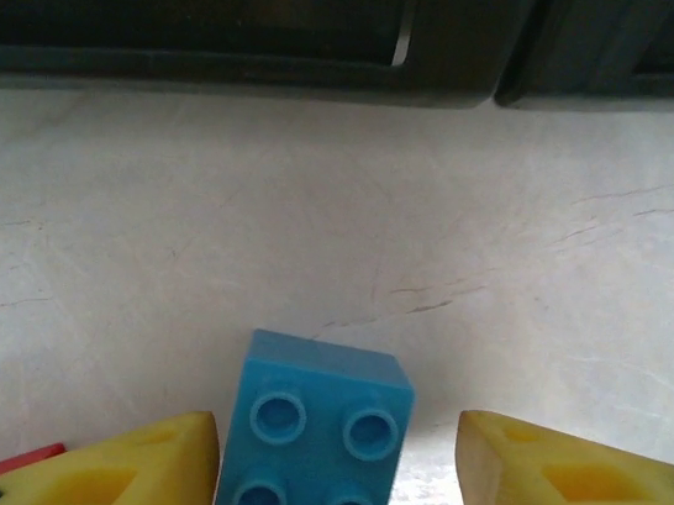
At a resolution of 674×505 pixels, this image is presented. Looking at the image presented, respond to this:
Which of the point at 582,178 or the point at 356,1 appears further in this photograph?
the point at 582,178

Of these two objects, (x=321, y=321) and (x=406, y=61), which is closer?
(x=406, y=61)

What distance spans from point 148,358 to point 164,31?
0.07 meters

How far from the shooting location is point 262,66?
68 millimetres

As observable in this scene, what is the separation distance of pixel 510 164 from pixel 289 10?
2.38 inches

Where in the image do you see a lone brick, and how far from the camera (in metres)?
(315,414), 0.083 metres

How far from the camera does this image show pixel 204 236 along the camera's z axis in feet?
0.33

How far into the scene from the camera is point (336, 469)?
8.5 centimetres

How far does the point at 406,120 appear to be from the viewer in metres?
0.10

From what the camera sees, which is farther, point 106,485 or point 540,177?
point 540,177

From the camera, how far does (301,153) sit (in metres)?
0.10

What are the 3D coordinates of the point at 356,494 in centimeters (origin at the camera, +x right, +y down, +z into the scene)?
(0.3, 4.1, 8.2)

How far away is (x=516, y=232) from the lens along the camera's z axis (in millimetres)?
105

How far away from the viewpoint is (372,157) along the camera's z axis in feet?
0.33

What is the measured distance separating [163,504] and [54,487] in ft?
0.05

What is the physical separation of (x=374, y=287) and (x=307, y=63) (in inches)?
2.01

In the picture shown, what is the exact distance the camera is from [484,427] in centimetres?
8.0

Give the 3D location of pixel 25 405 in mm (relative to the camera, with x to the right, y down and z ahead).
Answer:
(-66, 32, 101)
